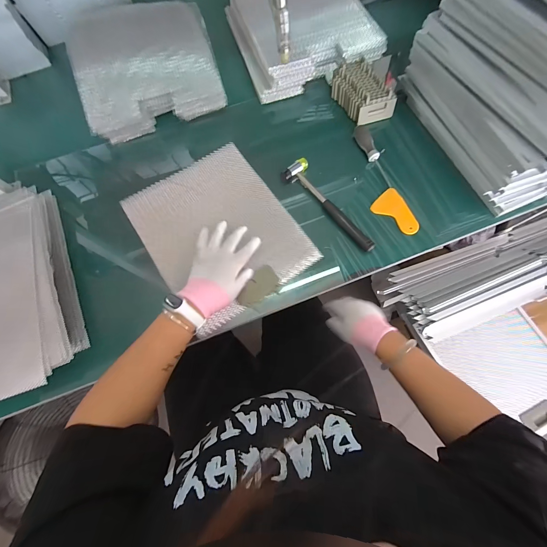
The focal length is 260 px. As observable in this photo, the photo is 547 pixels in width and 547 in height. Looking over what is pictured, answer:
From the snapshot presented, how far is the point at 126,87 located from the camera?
0.531 m

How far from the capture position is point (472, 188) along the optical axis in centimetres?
53.4

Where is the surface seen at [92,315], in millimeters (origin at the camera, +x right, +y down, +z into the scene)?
(-350, 81, 497)

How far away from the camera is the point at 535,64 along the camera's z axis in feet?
1.225

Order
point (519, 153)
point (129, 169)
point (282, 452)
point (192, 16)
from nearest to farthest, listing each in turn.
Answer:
1. point (282, 452)
2. point (519, 153)
3. point (192, 16)
4. point (129, 169)

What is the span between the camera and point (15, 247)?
49.1cm

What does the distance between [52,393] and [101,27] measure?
73.3 centimetres

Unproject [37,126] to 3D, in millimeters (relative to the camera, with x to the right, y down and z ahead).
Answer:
(-650, -405, 710)

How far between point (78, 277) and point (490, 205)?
0.832 meters

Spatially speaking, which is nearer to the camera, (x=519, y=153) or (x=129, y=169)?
(x=519, y=153)

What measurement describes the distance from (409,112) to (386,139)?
8.3cm

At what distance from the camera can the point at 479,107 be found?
45.3 centimetres

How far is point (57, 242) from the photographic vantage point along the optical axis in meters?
0.503

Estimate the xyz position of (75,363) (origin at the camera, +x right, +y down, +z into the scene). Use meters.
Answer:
(-0.342, 0.156, 0.444)

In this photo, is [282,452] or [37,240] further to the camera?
[37,240]

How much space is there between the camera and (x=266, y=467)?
0.268 metres

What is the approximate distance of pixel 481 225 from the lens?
548mm

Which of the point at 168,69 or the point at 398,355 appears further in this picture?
the point at 168,69

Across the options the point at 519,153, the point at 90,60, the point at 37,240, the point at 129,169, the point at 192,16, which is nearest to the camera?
the point at 519,153

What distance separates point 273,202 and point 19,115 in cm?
72.5

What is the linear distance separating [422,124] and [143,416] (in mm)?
784

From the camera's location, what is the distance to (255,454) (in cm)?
27.6

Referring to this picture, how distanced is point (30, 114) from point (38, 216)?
0.425 metres
